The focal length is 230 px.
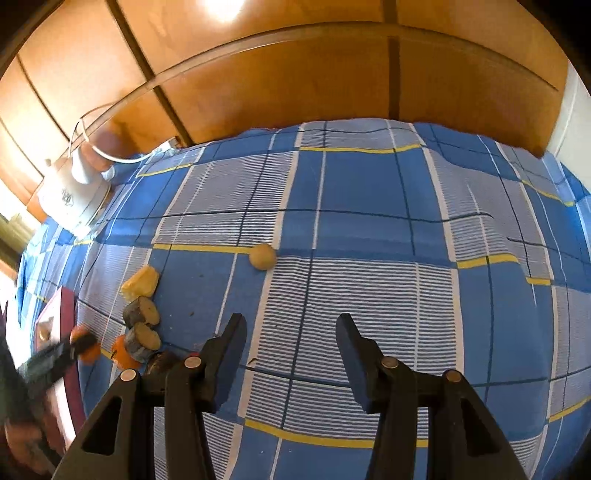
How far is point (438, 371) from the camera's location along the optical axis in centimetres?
13.2

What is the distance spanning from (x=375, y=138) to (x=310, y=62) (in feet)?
0.485

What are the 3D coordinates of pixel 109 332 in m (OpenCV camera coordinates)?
(-0.233, 0.097, 0.211)

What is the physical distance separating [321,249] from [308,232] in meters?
0.023

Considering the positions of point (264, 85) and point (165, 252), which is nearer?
point (165, 252)

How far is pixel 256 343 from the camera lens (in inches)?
7.01

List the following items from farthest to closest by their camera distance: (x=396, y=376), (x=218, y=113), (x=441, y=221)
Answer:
(x=218, y=113)
(x=441, y=221)
(x=396, y=376)

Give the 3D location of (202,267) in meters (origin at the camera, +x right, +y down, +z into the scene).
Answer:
(-0.093, 0.010, 0.227)

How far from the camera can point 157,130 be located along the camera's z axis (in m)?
0.354

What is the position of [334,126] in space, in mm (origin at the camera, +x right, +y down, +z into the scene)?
(66, -195, 293)

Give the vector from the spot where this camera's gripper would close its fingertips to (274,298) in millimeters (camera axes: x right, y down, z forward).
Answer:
(-15, -2, 65)

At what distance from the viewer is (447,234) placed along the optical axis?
7.16 inches

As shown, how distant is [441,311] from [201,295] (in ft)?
0.727

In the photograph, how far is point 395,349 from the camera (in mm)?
151

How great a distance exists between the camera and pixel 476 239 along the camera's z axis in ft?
0.525

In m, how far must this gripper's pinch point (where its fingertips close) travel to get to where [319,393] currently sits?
0.070

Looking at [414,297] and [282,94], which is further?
[282,94]

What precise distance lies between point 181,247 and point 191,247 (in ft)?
0.052

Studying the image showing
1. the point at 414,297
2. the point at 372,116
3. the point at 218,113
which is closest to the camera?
the point at 414,297

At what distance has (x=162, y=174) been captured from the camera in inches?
13.46

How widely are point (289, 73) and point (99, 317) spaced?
0.443 meters

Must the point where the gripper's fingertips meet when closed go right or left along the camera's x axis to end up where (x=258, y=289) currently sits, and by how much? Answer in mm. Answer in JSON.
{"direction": "left", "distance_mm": 30}

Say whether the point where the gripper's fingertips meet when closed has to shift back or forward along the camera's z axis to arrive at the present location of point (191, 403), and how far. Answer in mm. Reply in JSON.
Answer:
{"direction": "back", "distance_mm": 75}

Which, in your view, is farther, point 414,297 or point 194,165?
point 194,165

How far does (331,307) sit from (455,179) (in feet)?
0.649

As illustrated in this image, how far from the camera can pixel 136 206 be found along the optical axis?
1.028 ft

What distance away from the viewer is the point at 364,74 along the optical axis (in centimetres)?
23.7
